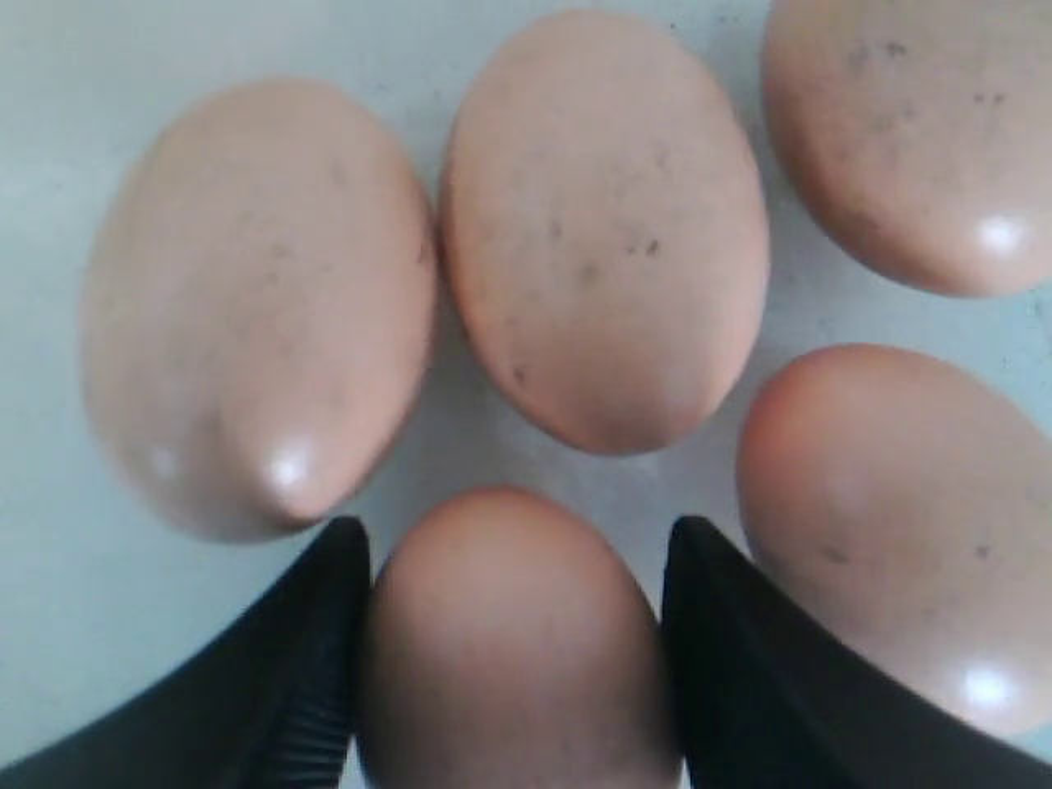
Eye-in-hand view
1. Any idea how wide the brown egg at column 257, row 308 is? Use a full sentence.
From the image, the width of the brown egg at column 257, row 308 is estimated at 0.04 meters.
